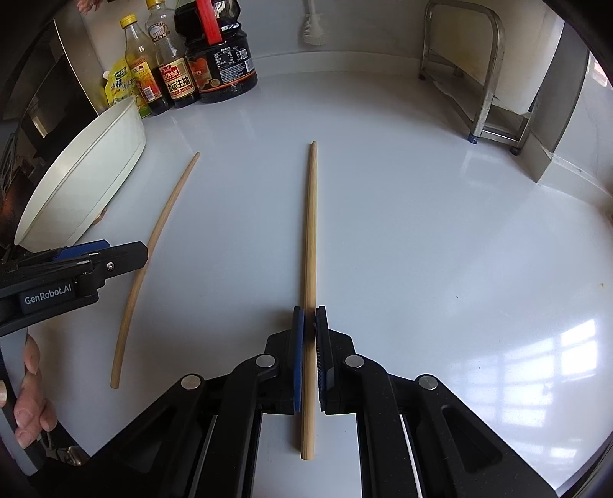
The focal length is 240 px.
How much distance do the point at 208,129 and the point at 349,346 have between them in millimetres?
292

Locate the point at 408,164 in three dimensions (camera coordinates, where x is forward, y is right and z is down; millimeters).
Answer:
(178, 86, -84)

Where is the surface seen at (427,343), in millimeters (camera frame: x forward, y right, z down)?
(114, 67, 46)

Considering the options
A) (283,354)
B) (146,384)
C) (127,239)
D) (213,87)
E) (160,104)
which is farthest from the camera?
(160,104)

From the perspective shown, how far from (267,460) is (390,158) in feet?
0.774

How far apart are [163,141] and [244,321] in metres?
0.296

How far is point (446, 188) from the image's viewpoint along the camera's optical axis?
162 millimetres

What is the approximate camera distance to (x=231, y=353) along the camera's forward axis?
0.404 feet

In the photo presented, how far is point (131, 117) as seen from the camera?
0.630ft

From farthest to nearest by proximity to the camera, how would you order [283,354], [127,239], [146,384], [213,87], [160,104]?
[160,104] → [213,87] → [127,239] → [146,384] → [283,354]

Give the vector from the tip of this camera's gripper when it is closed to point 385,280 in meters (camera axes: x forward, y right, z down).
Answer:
(0.005, 0.045, -0.025)

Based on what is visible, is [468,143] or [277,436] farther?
[468,143]

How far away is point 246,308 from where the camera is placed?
0.135m

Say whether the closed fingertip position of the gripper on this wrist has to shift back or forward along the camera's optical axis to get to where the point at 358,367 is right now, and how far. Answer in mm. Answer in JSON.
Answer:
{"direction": "back", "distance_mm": 58}

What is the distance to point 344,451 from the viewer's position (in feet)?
0.302

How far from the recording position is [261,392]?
2.59 inches

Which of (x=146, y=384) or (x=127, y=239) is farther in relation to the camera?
(x=127, y=239)

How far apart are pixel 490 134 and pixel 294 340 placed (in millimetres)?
282

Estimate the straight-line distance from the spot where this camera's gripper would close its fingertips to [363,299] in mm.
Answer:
33

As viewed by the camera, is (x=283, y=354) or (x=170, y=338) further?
(x=170, y=338)

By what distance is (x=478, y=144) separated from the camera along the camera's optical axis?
0.190 metres

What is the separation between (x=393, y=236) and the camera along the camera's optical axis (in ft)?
0.482

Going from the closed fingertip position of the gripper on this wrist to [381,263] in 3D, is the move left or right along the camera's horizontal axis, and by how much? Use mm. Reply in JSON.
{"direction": "right", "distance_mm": 43}

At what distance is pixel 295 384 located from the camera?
0.226 feet

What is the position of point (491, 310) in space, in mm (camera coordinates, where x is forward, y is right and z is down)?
(115, 117, 32)

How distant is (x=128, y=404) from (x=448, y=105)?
0.476 m

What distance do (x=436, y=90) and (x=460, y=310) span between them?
0.354 m
